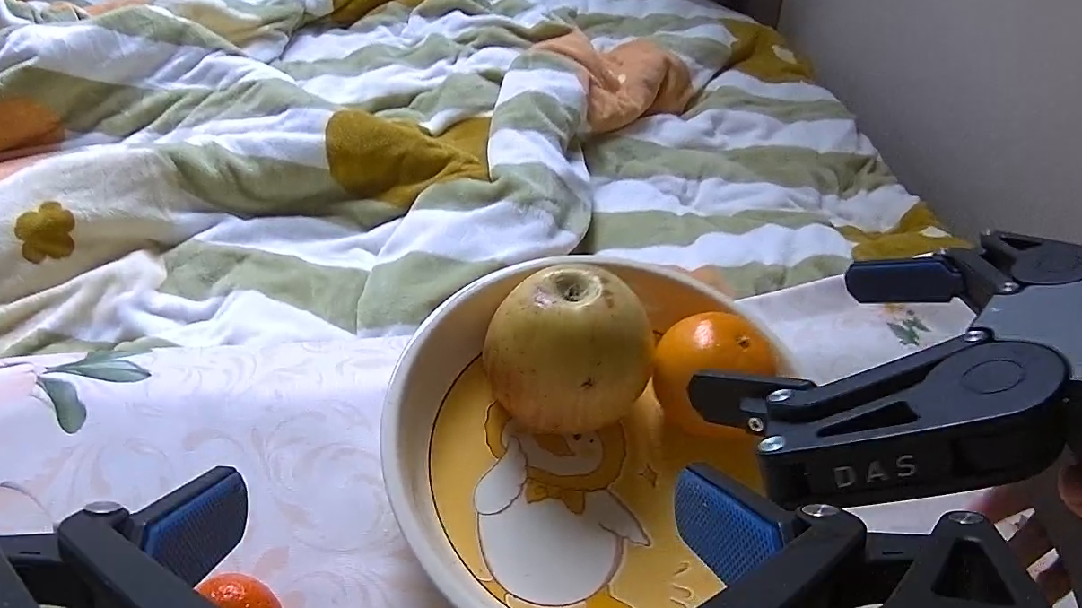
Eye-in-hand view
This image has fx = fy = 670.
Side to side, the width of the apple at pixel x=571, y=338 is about 7.0 cm.
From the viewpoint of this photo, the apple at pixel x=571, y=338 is 25.5 cm away.
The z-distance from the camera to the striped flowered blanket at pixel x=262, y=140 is 64.4 cm.
